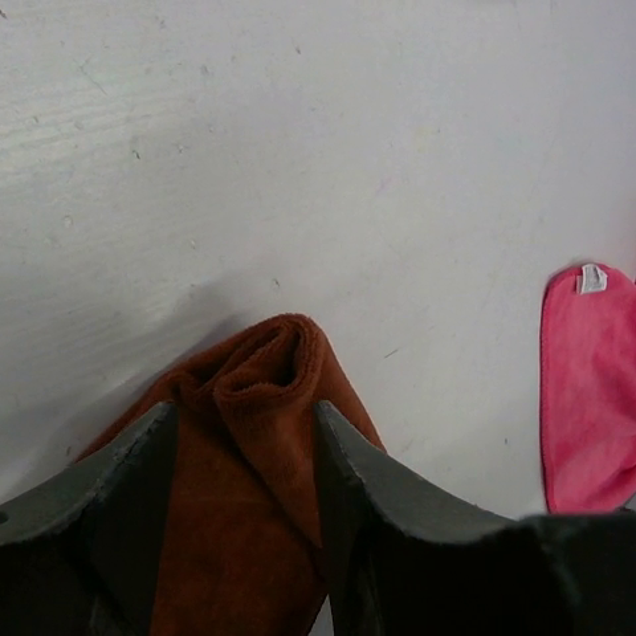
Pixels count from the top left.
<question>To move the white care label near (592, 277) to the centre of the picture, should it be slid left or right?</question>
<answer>left</answer>
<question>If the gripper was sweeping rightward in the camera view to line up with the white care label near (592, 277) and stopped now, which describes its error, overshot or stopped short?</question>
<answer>stopped short</answer>
